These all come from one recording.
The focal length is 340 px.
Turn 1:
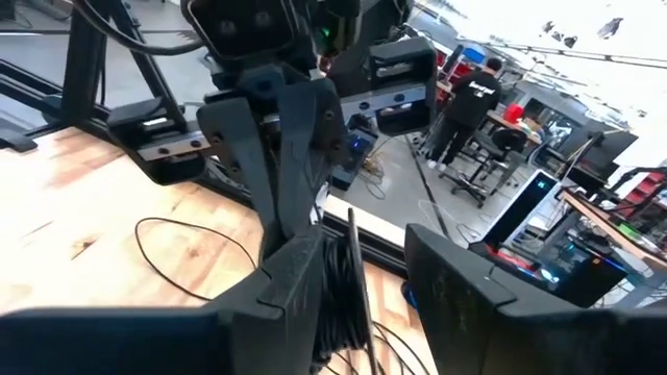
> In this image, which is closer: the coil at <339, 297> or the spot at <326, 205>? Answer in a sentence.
Pretty sure it's the coil at <339, 297>.
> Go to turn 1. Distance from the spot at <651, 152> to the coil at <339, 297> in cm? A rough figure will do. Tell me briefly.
Straight line: 442 centimeters.
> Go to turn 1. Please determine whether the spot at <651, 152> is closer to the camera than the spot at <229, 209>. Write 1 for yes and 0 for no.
0
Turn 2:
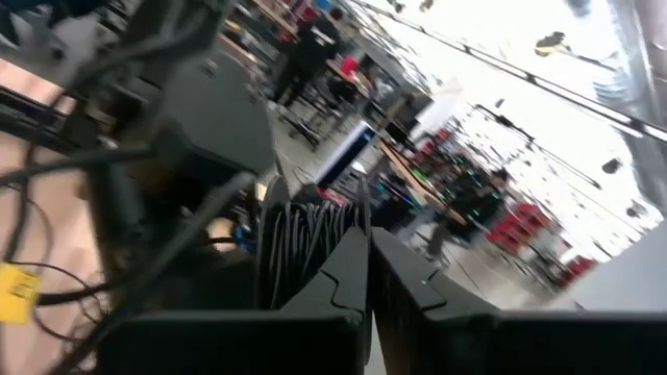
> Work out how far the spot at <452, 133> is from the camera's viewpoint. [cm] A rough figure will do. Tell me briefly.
Close to 403 centimeters.
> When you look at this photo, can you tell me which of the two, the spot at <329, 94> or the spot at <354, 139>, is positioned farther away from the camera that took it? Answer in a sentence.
The spot at <329, 94>, it's more distant.
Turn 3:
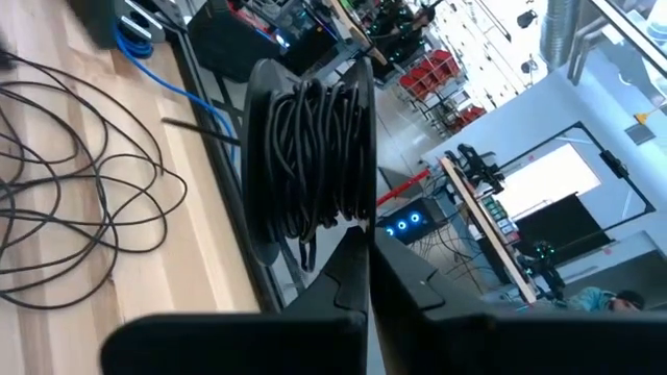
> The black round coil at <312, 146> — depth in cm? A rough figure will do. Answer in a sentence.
That's 10 centimeters.
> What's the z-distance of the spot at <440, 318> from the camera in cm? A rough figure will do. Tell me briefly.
Estimated at 5 centimeters.
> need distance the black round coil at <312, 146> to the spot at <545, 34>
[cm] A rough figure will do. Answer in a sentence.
That's roughly 506 centimeters.
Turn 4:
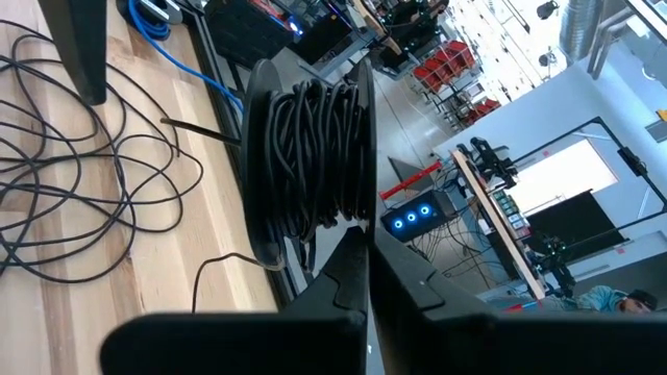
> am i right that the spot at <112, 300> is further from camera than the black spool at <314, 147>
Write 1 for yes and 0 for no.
1
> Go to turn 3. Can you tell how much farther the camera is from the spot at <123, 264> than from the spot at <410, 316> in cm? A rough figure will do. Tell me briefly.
22 centimeters farther.
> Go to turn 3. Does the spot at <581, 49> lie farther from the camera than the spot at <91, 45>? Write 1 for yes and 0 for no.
1
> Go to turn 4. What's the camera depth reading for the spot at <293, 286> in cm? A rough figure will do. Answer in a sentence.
The depth is 38 centimeters.
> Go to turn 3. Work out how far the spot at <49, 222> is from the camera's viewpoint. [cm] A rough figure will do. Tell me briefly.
Maybe 25 centimeters.
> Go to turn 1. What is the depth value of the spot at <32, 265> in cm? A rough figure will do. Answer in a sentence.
The camera is 34 centimeters from the spot at <32, 265>.
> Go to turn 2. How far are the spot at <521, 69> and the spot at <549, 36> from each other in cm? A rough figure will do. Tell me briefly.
Approximately 47 centimeters.
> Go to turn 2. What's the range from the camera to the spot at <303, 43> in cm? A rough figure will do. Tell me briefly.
Around 393 centimeters.
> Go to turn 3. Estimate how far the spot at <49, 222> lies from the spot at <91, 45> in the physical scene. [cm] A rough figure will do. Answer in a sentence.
It comes to 23 centimeters.
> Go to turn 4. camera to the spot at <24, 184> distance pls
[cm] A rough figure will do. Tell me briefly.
Estimated at 24 centimeters.
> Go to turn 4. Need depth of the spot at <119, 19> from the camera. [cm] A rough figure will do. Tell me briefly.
Around 39 centimeters.
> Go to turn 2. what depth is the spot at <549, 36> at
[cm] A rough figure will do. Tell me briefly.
Around 362 centimeters.
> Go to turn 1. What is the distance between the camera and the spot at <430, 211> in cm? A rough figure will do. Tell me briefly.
327 centimeters, roughly.
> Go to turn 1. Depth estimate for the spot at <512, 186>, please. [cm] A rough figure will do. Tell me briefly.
Somewhere near 458 centimeters.
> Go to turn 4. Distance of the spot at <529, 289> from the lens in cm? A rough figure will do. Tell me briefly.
About 245 centimeters from the camera.
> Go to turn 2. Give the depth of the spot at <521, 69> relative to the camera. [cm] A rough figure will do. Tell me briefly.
404 centimeters.
